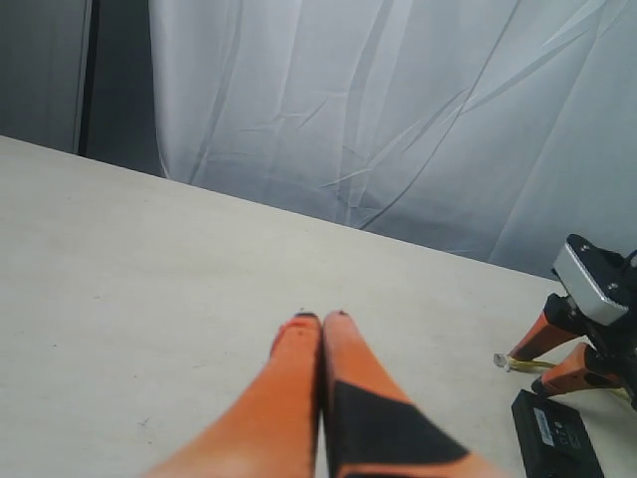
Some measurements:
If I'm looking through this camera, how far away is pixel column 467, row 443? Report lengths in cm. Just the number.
39.3
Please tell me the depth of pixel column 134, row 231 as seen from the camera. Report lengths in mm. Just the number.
529
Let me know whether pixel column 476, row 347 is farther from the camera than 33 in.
No.
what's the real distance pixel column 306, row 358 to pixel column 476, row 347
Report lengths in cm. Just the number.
47.9
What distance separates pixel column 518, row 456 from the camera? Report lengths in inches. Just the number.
15.6
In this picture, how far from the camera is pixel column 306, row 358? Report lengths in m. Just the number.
0.092
